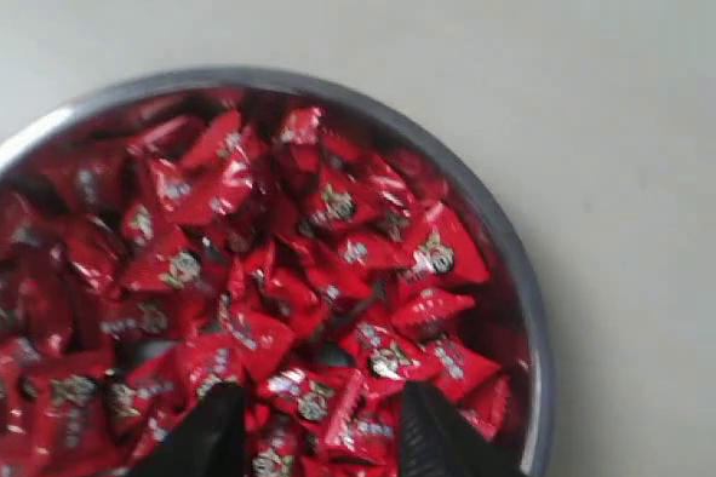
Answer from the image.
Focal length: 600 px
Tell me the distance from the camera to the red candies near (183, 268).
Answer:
About 22.7 centimetres.
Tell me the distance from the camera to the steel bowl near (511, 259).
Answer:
About 21.5 centimetres.
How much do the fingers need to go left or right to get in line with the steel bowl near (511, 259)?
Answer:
6.8 centimetres right.
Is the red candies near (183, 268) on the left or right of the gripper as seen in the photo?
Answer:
Left.
